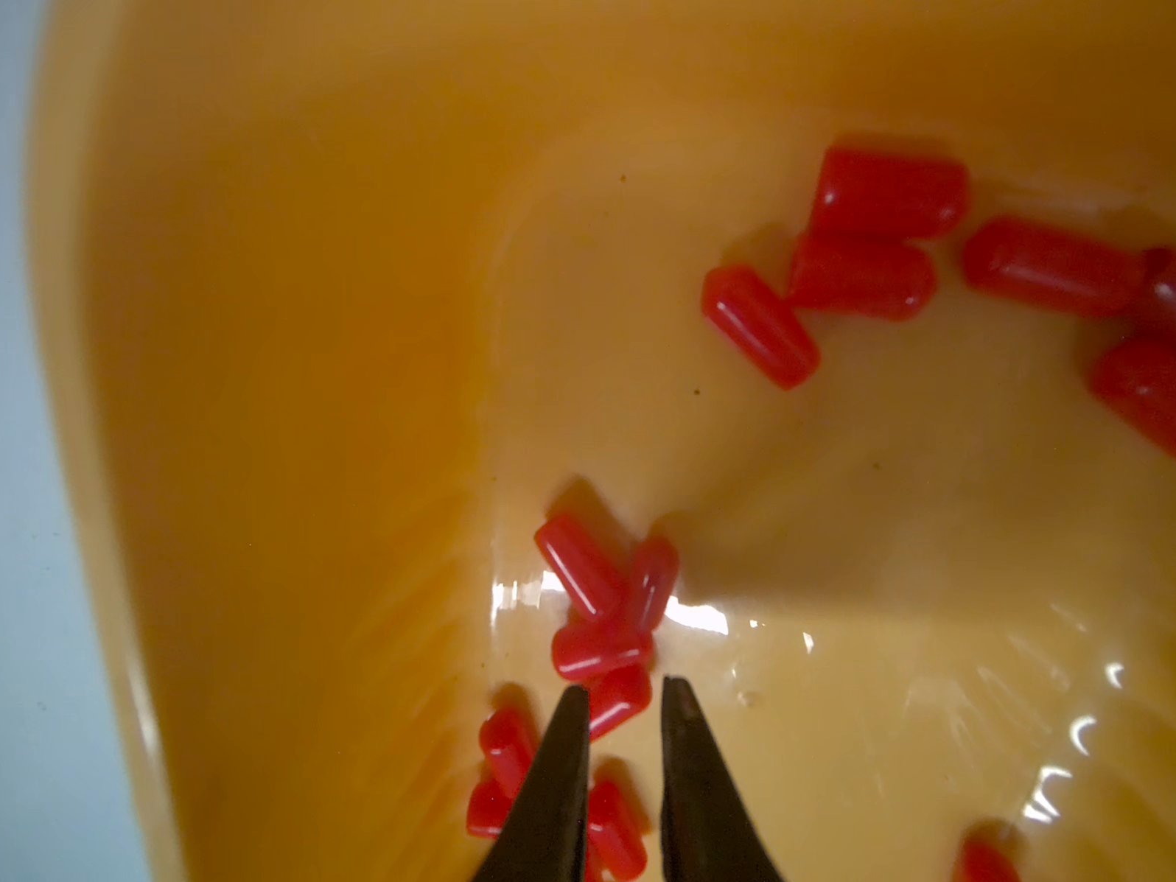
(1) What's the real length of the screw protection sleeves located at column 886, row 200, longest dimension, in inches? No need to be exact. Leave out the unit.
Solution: 1
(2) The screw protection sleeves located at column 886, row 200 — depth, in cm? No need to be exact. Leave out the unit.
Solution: 8
